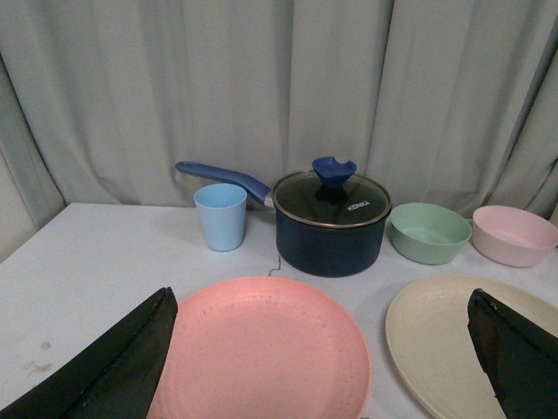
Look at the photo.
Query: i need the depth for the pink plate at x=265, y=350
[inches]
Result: 15.4 in
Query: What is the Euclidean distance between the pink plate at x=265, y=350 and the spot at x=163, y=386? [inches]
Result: 4.3 in
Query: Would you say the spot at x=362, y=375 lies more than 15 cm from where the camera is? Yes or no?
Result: yes
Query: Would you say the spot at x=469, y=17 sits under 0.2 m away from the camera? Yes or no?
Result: no
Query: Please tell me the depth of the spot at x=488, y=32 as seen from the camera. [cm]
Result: 47.8 cm
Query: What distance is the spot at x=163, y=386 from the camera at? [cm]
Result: 34.7 cm
